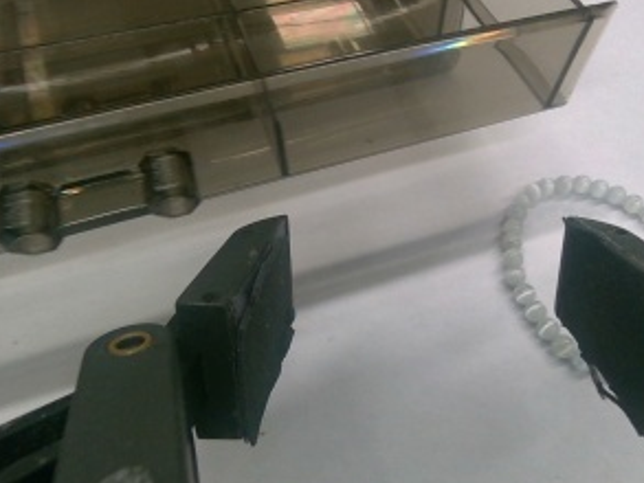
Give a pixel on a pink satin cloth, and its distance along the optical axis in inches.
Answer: This image doesn't seem to have a pink satin cloth in it.
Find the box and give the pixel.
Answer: (242,80)
